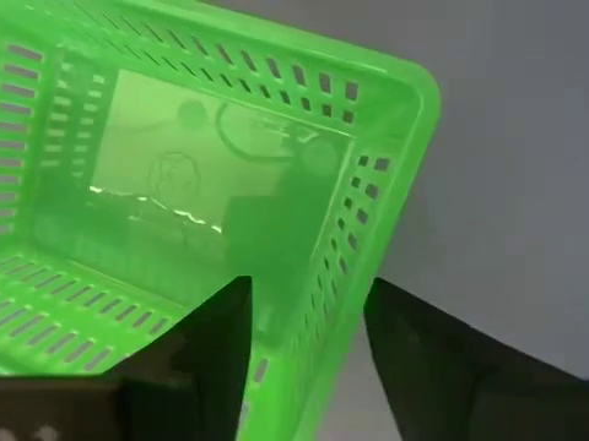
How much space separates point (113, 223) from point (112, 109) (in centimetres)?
5.1

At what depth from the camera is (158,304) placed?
0.565ft

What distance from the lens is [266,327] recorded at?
170 millimetres

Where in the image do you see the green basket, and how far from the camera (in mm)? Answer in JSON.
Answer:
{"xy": [124, 184], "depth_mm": 174}

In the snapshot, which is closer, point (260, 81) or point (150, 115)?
point (260, 81)

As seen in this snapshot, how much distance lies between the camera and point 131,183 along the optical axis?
0.571 ft

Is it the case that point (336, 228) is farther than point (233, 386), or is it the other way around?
point (336, 228)

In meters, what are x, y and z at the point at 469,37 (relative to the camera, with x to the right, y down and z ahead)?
(0.066, -0.070, 0.155)

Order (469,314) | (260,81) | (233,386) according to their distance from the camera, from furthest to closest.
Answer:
(469,314), (260,81), (233,386)

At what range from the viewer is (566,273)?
0.161 meters

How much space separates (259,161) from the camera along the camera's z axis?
0.550ft

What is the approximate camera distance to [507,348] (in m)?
0.068

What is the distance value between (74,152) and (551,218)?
202mm

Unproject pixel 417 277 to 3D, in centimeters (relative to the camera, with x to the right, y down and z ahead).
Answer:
(5.1, 2.4, 16.8)

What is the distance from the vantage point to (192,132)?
0.170 m

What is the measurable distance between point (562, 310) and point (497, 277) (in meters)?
0.028

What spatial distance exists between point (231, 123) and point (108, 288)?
0.090m

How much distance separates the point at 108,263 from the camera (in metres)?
0.178
